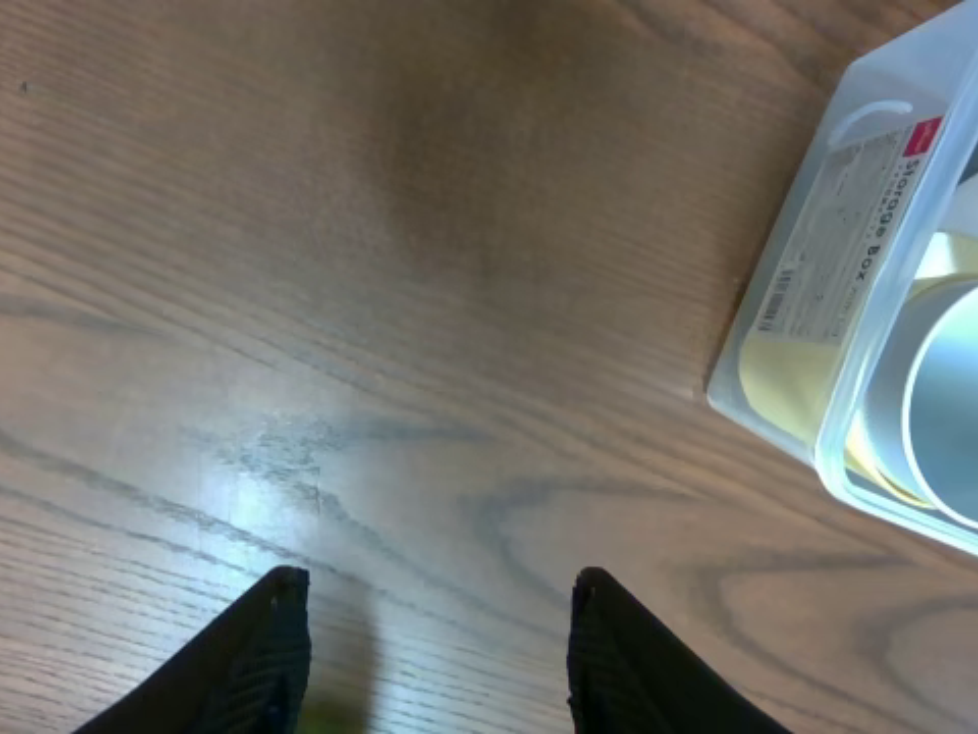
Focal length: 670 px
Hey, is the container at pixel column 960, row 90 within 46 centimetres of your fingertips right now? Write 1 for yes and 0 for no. 1
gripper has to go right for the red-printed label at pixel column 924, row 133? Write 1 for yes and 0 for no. 1
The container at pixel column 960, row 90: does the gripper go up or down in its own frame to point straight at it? Up
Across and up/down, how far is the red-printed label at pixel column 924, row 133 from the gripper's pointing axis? Right: 156 millimetres; up: 49 millimetres
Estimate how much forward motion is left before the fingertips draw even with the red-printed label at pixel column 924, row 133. About 147 millimetres
